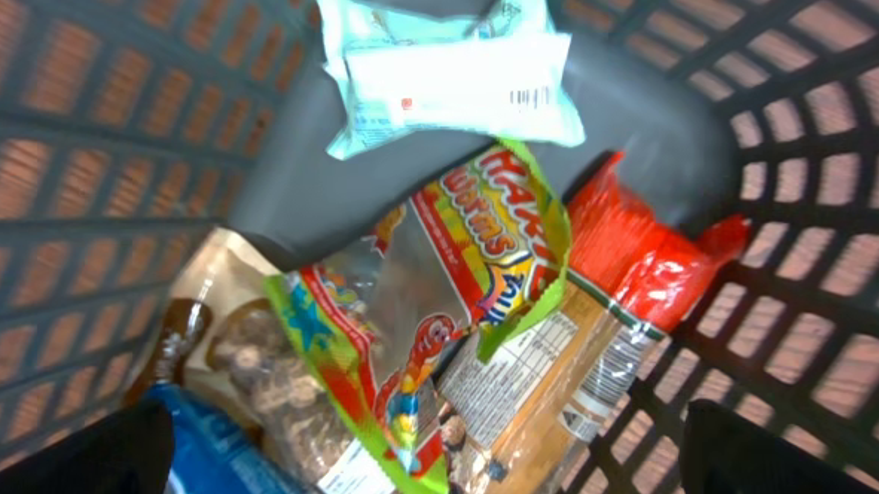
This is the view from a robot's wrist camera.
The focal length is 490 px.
Question: If the gripper moves 6 inches in the direction it points, is it still short of the basket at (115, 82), or not? (yes/no)
Answer: no

Question: If the gripper moves 2.6 inches in the direction it points, is it still short of the crinkled packet at (449, 276), or not? (yes/no)
Answer: yes

Question: If the gripper moves 2 inches in the direction it points, is it still short of the printed label at (356, 484), or not? (yes/no)
Answer: yes

Question: If the gripper moves 2.6 inches in the direction it points, is it still short of the barcode at (612, 377), or not? (yes/no)
Answer: yes

Question: If the gripper moves 4 inches in the direction it points, is it still short of the snack packet at (363, 27), or not? (yes/no)
Answer: yes

Question: how much do we shift the wrist sideways to center the fingers on the barcode at (612, 377)
A rough figure will do.
Answer: Around 4 inches to the right.

Question: Which way and how far, horizontally and vertically, to line the fingers up with the snack packet at (363, 27)? A rough figure will do.
Answer: Correction is 1 inch to the left and 3 inches up.

Question: The printed label at (356, 484) — how much sideways and how much up or down to line up? A rough figure will do.
Answer: Move 1 inch to the left and 6 inches down to align with the printed label at (356, 484).

